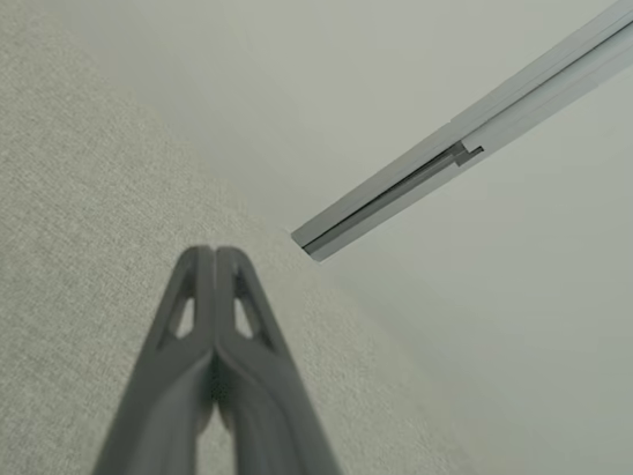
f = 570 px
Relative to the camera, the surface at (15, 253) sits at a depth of 0.210 m.
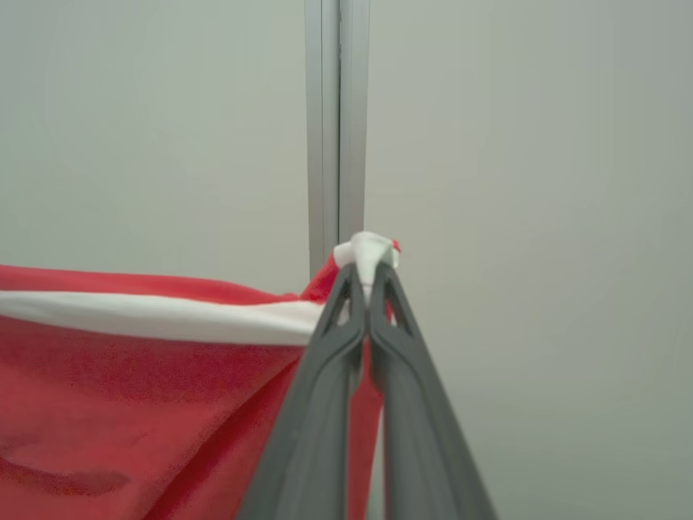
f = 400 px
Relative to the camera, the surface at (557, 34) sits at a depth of 0.372 m.
